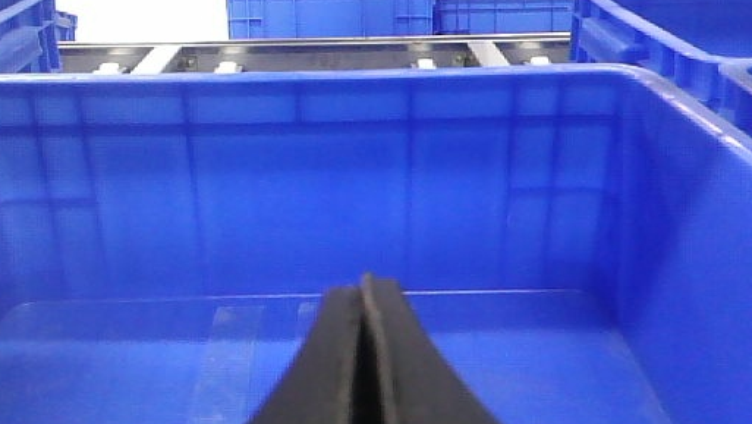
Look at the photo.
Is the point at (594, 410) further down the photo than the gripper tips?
Yes.

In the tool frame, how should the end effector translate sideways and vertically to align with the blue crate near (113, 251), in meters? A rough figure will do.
0.16 m left and 0.17 m down.

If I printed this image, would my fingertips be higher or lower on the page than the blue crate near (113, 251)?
Lower.

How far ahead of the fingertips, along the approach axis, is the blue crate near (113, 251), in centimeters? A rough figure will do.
33 cm.

